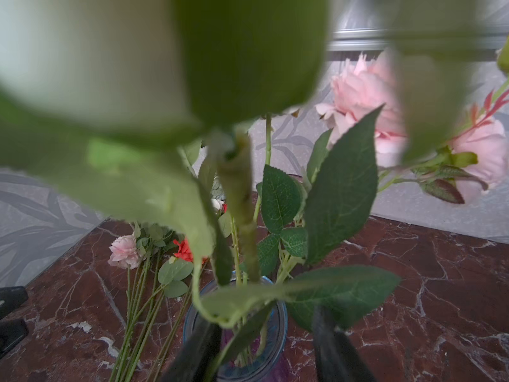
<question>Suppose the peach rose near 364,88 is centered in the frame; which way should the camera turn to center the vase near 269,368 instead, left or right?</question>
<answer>left</answer>
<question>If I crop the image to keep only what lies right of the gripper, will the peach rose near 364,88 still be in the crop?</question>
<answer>yes</answer>
